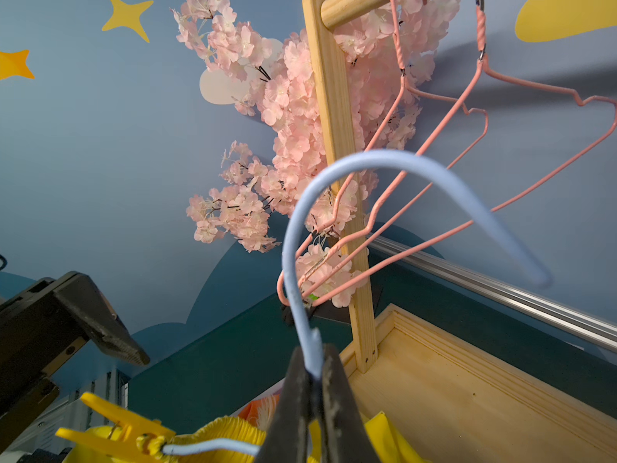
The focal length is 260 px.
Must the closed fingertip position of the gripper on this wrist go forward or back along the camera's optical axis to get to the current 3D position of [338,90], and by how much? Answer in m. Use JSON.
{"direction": "forward", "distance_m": 0.236}

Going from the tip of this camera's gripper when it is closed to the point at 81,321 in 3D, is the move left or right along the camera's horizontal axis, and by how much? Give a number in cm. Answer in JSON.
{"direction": "left", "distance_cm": 16.9}

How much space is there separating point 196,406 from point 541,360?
0.661 meters

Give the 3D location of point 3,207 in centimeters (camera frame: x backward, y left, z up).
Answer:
(-48.3, 56.5, 4.2)

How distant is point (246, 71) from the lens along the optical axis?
1.425 ft

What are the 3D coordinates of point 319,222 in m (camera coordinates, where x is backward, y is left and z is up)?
(-0.351, -0.016, 0.013)

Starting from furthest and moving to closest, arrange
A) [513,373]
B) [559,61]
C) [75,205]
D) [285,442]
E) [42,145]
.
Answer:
[75,205] > [42,145] > [513,373] > [559,61] > [285,442]

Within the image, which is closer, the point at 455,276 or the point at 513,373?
the point at 513,373

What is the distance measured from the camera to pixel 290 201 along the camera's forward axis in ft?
1.705

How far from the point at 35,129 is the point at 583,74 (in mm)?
906

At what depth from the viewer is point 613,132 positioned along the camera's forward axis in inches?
13.75

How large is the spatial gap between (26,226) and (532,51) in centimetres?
93.6

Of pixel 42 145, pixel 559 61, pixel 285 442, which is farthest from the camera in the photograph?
pixel 42 145

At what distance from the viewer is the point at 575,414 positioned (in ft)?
1.215

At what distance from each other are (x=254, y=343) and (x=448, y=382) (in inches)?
16.70

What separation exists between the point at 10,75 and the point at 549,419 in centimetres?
101.5

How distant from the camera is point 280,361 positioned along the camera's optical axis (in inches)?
23.47

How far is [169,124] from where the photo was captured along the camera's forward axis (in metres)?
0.589

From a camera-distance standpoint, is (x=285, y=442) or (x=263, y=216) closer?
(x=285, y=442)

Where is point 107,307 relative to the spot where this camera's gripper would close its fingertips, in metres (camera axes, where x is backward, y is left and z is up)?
(-0.106, 0.156, -0.008)

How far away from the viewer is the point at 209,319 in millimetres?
758

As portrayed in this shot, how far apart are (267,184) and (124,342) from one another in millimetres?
347

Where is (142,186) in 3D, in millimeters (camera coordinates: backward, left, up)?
(-592, 379, 98)

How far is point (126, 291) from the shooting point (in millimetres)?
628

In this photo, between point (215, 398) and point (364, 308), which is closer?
point (364, 308)

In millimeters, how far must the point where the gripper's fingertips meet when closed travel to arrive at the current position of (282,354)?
564

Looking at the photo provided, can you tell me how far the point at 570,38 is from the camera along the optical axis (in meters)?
0.346
